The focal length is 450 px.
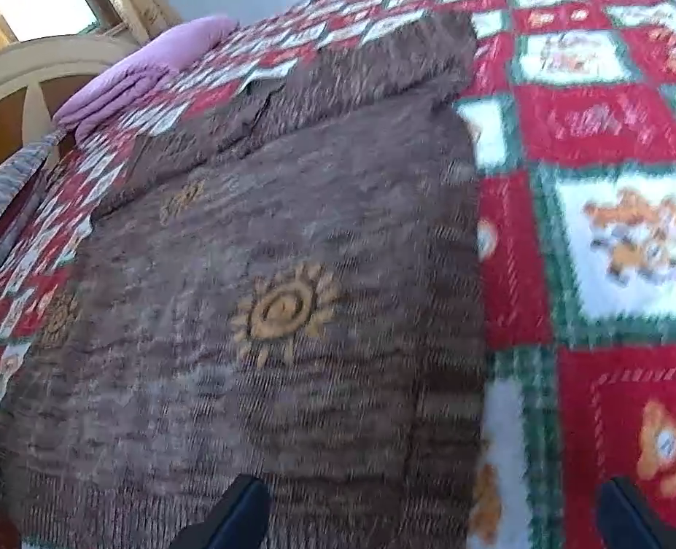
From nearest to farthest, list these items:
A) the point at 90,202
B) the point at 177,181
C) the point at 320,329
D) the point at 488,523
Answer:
the point at 488,523, the point at 320,329, the point at 177,181, the point at 90,202

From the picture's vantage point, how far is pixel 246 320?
20.8 centimetres

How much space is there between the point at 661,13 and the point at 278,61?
0.526 metres

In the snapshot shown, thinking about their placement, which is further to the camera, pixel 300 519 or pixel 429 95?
pixel 429 95

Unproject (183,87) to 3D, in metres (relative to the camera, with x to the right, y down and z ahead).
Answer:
(-0.364, -0.432, 0.917)

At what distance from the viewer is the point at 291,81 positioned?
1.633 ft

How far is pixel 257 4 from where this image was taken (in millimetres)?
1996

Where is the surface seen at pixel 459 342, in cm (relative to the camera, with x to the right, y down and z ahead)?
(4.2, 2.3, 15.1)

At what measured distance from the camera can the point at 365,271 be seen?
19.0cm

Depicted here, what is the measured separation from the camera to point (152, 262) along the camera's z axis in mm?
321

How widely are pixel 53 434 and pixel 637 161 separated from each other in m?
0.380

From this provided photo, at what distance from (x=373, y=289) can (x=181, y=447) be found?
0.111 m

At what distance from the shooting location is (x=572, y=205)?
172 millimetres

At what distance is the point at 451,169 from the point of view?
0.698ft

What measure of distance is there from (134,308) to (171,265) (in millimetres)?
39

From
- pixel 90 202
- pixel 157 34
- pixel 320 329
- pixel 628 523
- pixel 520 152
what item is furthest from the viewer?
pixel 157 34

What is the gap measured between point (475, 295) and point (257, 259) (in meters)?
0.125

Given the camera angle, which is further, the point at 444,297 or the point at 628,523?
the point at 444,297

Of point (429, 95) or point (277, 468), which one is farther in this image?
point (429, 95)

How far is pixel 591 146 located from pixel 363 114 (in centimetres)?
16.8

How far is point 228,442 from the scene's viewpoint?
0.557 ft

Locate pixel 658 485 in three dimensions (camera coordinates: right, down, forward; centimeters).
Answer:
(9.3, 6.0, 9.5)

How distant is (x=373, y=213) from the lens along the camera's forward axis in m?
0.215
